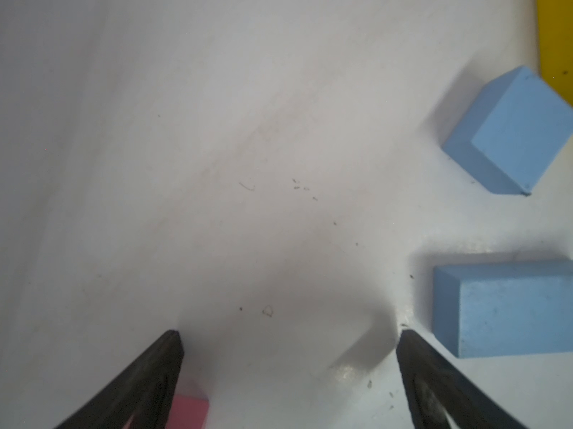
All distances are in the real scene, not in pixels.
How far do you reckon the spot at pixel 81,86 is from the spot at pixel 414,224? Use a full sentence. The distance separating the spot at pixel 81,86 and the spot at pixel 414,224 is roughly 13.5cm.
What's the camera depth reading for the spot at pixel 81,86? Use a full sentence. The z-distance from the camera to the spot at pixel 81,86 is 9.0cm.
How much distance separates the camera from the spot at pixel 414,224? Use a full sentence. The range from the camera to the spot at pixel 414,224 is 9.4cm.
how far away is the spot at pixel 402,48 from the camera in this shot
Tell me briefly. The camera depth at the spot at pixel 402,48 is 8.7cm.
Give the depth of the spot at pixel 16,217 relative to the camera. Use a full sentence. Seen from the camera, the spot at pixel 16,217 lies at a depth of 9.4cm.
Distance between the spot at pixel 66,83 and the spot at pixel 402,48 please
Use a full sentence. The estimated distance from the spot at pixel 402,48 to the spot at pixel 66,83 is 12.5cm.
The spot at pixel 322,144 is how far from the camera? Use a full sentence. The range from the camera to the spot at pixel 322,144 is 9.1cm.
